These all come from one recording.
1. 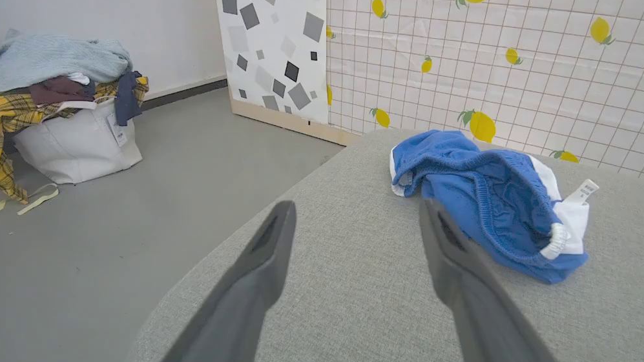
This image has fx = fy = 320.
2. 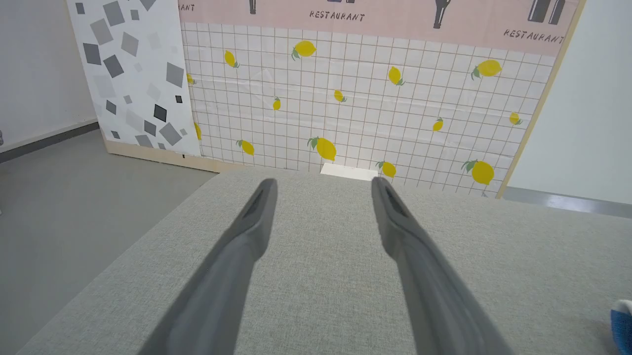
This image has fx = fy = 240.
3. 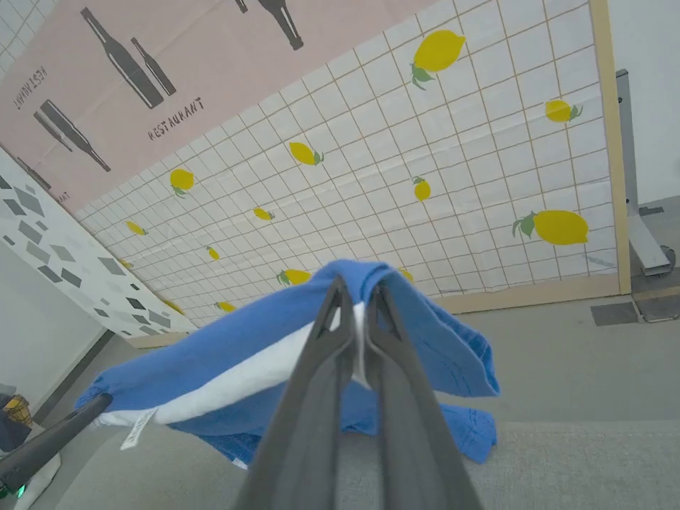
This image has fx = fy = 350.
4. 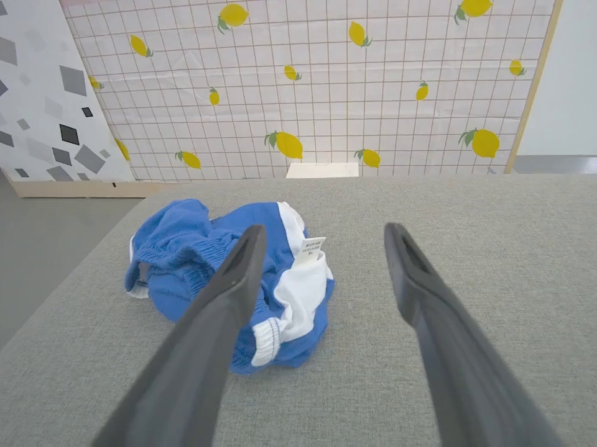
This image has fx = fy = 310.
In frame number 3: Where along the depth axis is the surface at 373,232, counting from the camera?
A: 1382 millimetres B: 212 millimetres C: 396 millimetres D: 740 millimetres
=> D: 740 millimetres
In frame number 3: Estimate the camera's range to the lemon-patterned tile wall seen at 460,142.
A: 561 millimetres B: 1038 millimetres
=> A: 561 millimetres
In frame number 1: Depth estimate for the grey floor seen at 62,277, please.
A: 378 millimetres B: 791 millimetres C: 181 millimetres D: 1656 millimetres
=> B: 791 millimetres
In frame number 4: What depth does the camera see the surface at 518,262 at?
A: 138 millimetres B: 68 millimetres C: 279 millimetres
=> C: 279 millimetres
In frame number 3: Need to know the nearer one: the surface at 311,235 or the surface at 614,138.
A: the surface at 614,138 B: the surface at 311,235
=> A: the surface at 614,138
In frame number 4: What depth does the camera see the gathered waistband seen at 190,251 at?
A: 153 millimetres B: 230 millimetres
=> B: 230 millimetres
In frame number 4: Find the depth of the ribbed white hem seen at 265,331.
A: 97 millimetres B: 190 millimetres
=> B: 190 millimetres
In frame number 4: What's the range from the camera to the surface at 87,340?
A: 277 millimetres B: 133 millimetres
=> A: 277 millimetres
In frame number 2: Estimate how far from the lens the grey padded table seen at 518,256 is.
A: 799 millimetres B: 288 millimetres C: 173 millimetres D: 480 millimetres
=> B: 288 millimetres
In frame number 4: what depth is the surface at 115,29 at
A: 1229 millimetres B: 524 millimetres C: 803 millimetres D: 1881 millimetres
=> C: 803 millimetres
